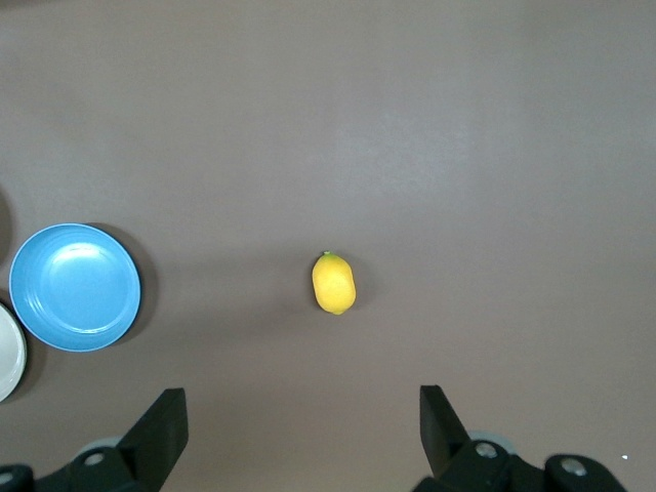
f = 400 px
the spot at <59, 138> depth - 23 inches
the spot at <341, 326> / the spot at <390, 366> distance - 4 inches
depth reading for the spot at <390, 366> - 25 inches
